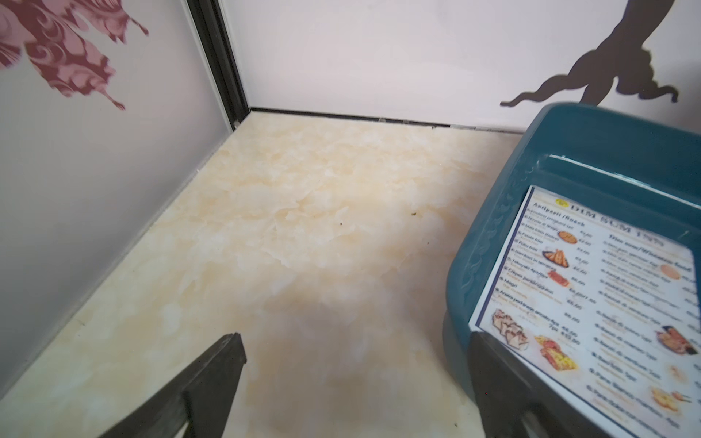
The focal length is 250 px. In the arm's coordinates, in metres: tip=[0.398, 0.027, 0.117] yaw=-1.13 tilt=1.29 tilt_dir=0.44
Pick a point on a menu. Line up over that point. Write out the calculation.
Menu: pixel (588, 303)
Where the gripper would land: (351, 405)
Error right in the picture ~ 0.194 m
Error up in the picture ~ 0.062 m
Picture right, in the arm's axes = (cos(yaw), sin(yaw)) = (cos(-1.13), sin(-1.13)) = (0.427, -0.904)
Picture up, in the arm's axes = (-sin(yaw), cos(yaw)) = (0.904, 0.427)
Move = error right * picture right + error up * picture up = 0.194 * (0.427, -0.904) + 0.062 * (0.904, 0.427) = (0.139, -0.149) m
Target = tip + move = (0.398, 0.027) + (0.139, -0.149) = (0.537, -0.122) m
Distance to move = sqrt(0.139**2 + (-0.149)**2) = 0.204 m
Lined up already (within 0.02 m)? 0.204 >= 0.02, so no
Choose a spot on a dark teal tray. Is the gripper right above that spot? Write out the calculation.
Dark teal tray: pixel (621, 163)
Where the gripper would land: (351, 405)
Error right in the picture ~ 0.327 m
Error up in the picture ~ 0.218 m
Picture right, in the arm's axes = (cos(yaw), sin(yaw)) = (cos(-1.13), sin(-1.13)) = (0.427, -0.904)
Picture up, in the arm's axes = (-sin(yaw), cos(yaw)) = (0.904, 0.427)
Move = error right * picture right + error up * picture up = 0.327 * (0.427, -0.904) + 0.218 * (0.904, 0.427) = (0.337, -0.203) m
Target = tip + move = (0.398, 0.027) + (0.337, -0.203) = (0.735, -0.176) m
Distance to move = sqrt(0.337**2 + (-0.203)**2) = 0.393 m
Lined up (within 0.02 m)? 0.393 >= 0.02, so no
